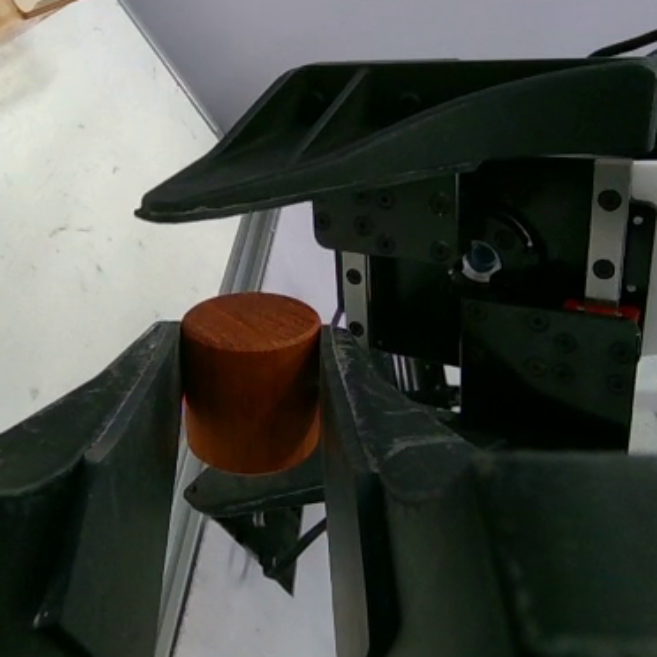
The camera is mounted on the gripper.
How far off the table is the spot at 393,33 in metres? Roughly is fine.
0.17
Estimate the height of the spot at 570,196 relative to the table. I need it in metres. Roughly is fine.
0.28
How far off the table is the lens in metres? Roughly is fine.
0.29
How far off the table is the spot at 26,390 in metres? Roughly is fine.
0.00
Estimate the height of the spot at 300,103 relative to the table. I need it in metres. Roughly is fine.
0.22
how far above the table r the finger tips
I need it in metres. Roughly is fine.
0.21
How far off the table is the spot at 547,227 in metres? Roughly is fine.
0.27
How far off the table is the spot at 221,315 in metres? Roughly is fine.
0.21
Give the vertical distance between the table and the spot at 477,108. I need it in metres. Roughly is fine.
0.27
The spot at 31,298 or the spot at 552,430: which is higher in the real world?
spot at 552,430
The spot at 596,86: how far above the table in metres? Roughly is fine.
0.29
